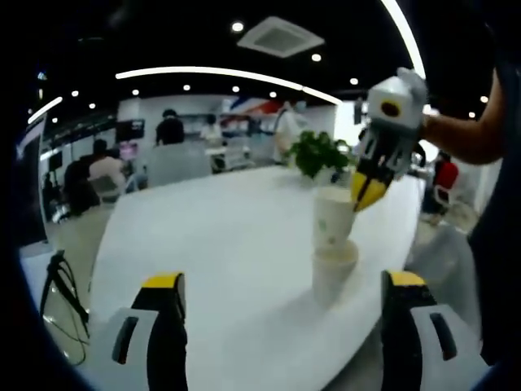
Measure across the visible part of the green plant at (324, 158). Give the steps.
True size ≈ 27.3 cm
Opposite edges: (299, 139), (340, 170)
Size in pixels = √((340 - 299)² + (170 - 139)²) = 51 px
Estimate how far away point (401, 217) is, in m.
0.595
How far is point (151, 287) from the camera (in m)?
0.072
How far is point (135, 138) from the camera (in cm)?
203.8
